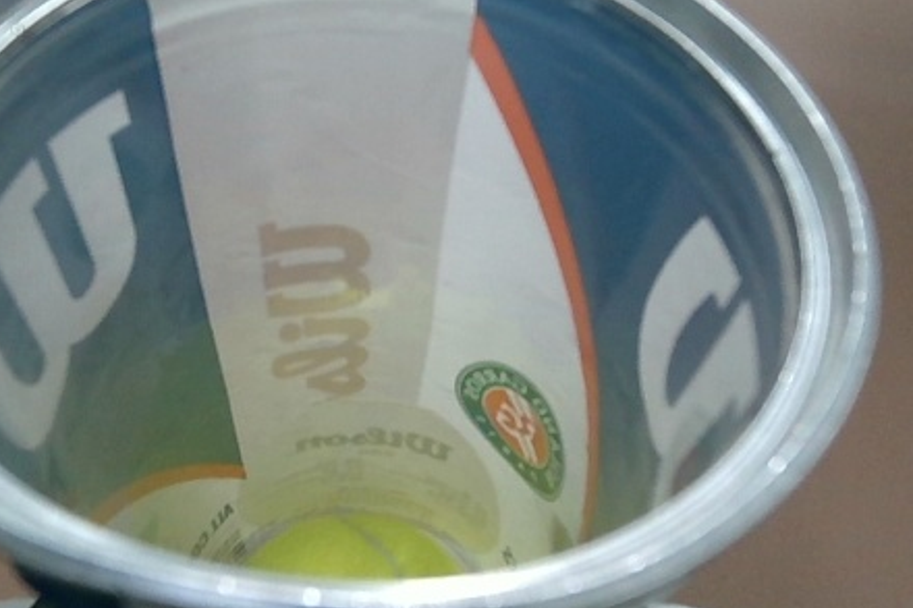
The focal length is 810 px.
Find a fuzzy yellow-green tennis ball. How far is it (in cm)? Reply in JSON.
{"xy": [337, 546], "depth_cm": 22.2}
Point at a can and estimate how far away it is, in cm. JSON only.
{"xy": [295, 220], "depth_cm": 16.7}
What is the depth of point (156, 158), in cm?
14.7
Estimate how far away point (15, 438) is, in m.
0.123
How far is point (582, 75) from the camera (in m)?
0.138
